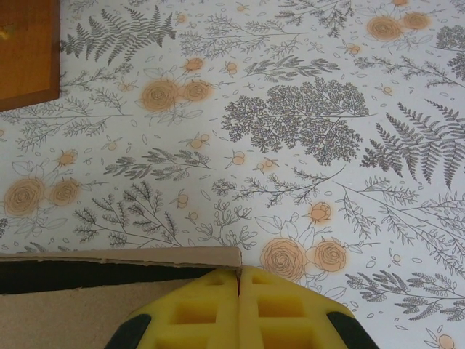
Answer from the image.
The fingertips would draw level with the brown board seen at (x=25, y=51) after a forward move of 29.4cm.
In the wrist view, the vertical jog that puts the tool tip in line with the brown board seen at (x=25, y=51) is 6.2cm up.
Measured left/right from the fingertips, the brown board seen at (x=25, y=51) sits 24.6cm left.
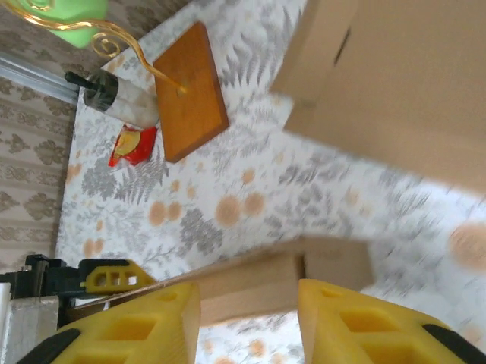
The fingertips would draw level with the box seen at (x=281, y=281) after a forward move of 6.0cm.
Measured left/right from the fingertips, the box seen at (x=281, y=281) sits 2.0cm right.
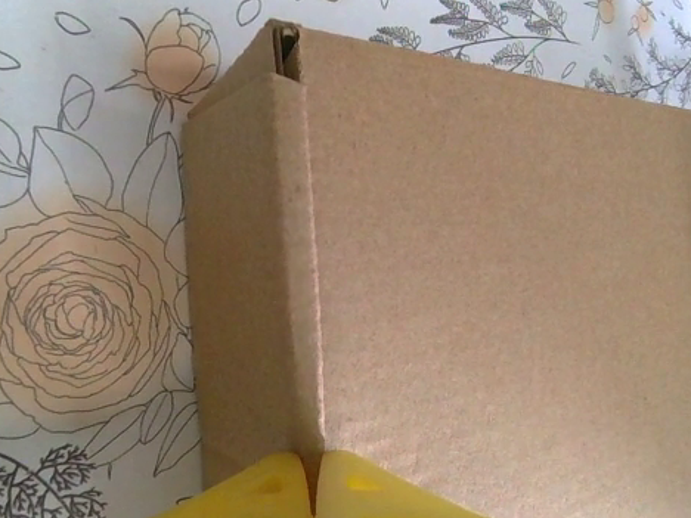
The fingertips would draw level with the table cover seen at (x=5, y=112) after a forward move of 3.4cm.
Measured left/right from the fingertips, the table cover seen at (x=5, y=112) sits 5.5cm left.
